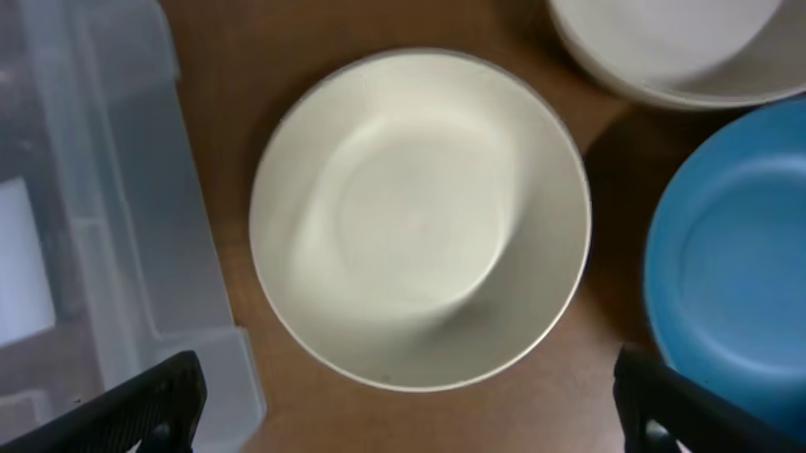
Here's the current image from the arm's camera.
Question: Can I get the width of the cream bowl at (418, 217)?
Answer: 20.3 cm

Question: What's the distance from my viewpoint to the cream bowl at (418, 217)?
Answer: 29.2 cm

